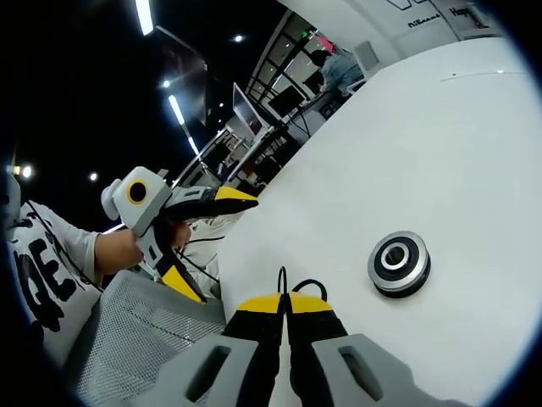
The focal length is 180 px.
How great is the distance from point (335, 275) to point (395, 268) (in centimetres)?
6.4

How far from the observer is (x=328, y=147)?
0.39m

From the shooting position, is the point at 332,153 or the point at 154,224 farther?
the point at 332,153

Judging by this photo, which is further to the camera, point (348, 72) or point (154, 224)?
point (348, 72)

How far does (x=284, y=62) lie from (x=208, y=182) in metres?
3.65

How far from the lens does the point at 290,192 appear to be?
0.37m

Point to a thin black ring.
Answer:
[306, 287]

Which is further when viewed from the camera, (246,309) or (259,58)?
(259,58)

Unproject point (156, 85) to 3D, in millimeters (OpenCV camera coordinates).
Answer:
(-2011, -2015, 1871)

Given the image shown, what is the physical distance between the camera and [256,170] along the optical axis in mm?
3595

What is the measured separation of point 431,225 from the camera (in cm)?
9.8

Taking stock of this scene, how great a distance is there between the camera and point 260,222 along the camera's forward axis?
1.246ft

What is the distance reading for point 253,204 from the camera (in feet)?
0.61

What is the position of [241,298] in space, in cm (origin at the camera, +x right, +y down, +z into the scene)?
(-5.3, 12.6, 22.5)

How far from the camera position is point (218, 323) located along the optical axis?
0.23 metres

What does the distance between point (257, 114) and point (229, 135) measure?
4.51m

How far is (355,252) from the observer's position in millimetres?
146

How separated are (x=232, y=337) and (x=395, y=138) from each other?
0.28m
